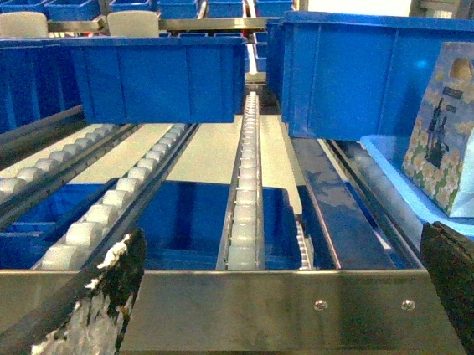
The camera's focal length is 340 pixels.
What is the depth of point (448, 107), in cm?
32.9
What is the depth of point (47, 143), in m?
0.613
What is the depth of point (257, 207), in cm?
36.6
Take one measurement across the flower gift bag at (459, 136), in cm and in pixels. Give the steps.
True size ≈ 17.0 cm
Edges: (459, 43), (459, 216)
Apparent size = 216 − 43 = 173 px
